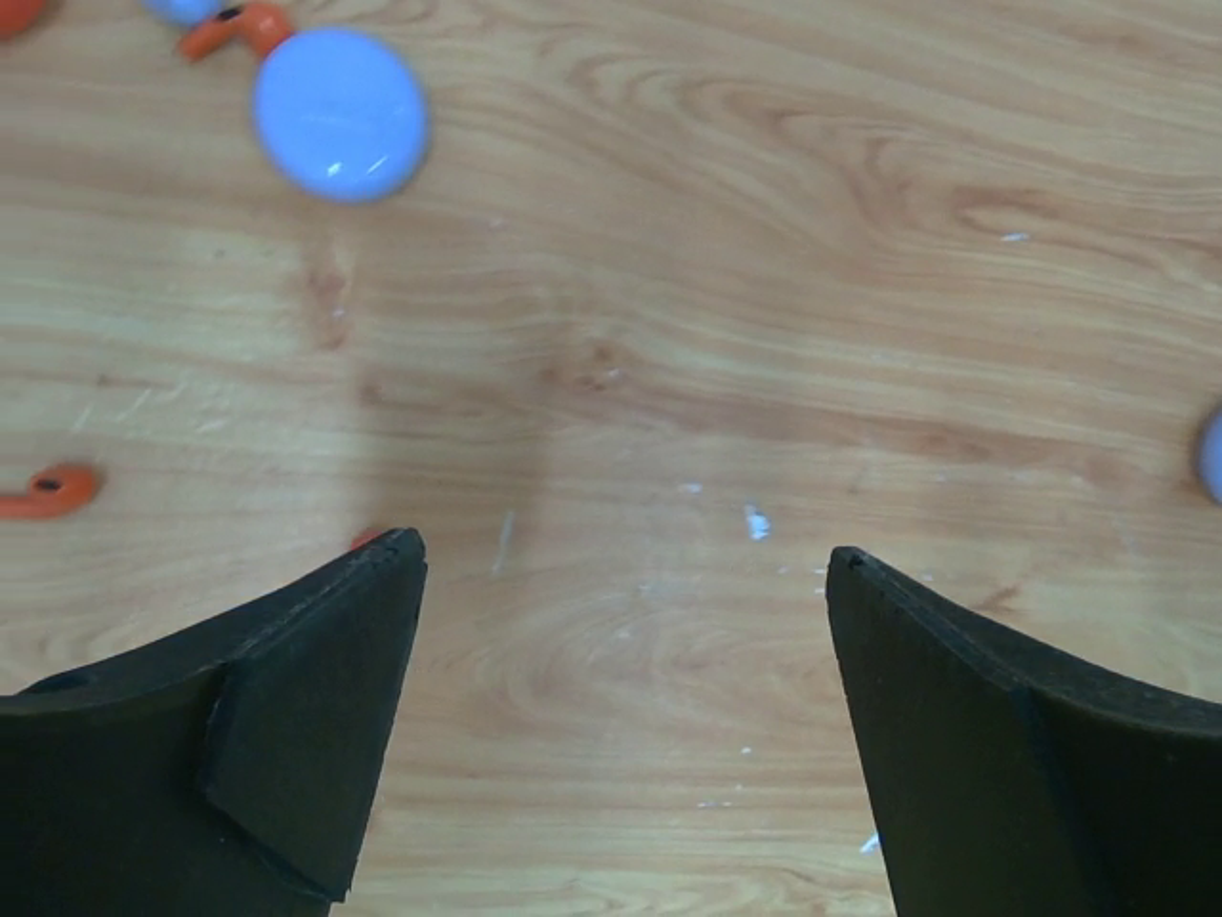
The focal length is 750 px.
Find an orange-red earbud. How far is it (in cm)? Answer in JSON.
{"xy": [58, 491], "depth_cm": 21.3}
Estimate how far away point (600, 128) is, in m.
0.255
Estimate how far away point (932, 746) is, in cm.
9.7
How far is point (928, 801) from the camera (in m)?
0.097
